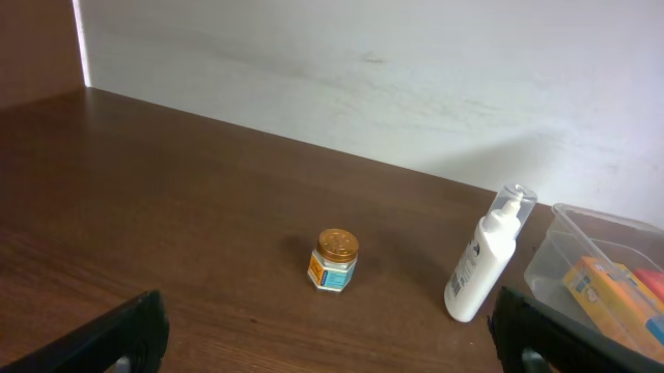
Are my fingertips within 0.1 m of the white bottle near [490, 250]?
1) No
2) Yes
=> 1
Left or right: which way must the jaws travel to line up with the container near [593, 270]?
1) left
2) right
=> 2
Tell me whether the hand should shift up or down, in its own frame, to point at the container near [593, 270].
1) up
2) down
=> 2
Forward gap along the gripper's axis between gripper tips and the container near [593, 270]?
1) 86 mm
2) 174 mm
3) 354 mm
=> 2
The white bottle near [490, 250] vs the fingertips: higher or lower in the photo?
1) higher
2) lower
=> 1
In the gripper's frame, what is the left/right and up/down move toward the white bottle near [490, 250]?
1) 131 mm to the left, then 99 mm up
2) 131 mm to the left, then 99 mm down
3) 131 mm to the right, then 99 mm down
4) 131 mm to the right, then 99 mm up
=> 3
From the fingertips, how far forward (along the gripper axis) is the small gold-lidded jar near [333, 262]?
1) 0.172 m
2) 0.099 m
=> 1
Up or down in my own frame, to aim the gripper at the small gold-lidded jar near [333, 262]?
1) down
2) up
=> 1
